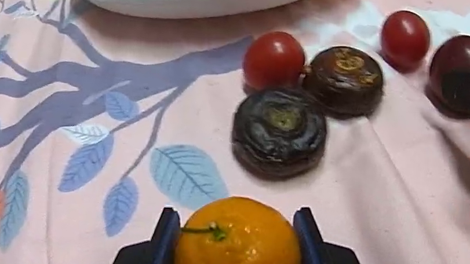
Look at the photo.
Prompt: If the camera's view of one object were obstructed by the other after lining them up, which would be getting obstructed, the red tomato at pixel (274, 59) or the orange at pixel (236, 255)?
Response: the red tomato

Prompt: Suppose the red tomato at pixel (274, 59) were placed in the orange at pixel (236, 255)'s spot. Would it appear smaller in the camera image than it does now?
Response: no

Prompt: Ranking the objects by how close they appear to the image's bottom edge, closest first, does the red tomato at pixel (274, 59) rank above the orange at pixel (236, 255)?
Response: no

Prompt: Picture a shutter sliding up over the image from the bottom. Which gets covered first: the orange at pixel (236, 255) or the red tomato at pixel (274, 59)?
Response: the orange

